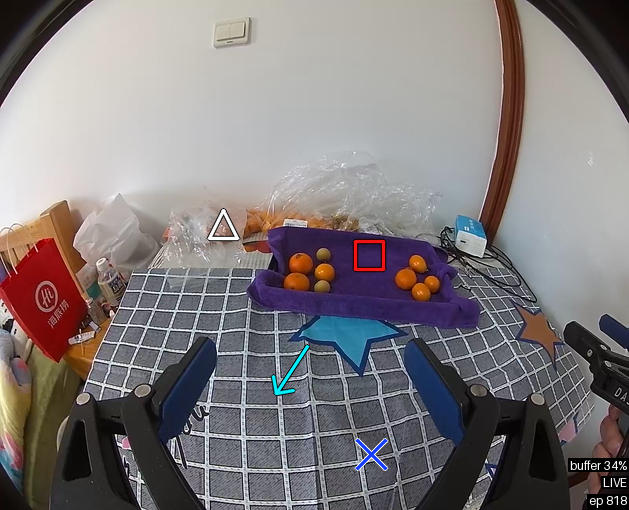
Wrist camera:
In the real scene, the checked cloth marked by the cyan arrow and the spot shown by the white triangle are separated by 35.1 centimeters, point to point.
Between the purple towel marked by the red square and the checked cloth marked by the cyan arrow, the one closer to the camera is the checked cloth.
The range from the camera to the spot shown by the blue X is 19.8 centimeters.
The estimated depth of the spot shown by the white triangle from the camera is 47.1 centimeters.
